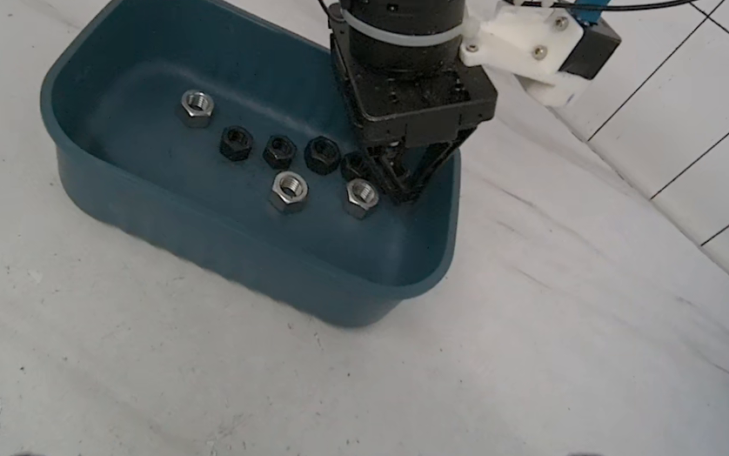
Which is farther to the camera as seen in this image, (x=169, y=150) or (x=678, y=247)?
(x=678, y=247)

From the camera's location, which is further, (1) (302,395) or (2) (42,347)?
(1) (302,395)

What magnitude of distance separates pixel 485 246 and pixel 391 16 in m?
0.23

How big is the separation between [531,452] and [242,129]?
0.26m

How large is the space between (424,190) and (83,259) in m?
0.22

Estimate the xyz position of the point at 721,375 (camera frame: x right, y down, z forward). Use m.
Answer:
(0.263, 0.099, 0.482)

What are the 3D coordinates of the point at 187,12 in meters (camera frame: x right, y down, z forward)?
(-0.127, -0.142, 0.389)

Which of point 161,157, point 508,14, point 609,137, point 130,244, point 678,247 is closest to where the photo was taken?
point 508,14

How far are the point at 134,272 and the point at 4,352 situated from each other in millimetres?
74

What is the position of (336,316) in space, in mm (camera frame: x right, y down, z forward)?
(-19, 46, 348)

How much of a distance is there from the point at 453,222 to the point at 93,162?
0.20m

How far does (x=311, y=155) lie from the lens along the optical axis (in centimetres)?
41.6

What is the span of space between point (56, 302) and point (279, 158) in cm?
16.8

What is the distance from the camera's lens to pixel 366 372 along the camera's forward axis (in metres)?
0.36

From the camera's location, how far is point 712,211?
57.1 cm

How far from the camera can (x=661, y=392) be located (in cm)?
44.6

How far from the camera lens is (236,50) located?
407 mm

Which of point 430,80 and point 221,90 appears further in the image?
point 221,90

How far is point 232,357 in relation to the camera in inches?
12.91

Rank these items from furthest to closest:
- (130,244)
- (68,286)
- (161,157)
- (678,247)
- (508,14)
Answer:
(678,247), (161,157), (130,244), (68,286), (508,14)

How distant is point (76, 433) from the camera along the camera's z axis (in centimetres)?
27.6

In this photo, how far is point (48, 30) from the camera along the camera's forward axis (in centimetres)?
39.8

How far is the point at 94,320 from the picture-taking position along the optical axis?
1.002 feet
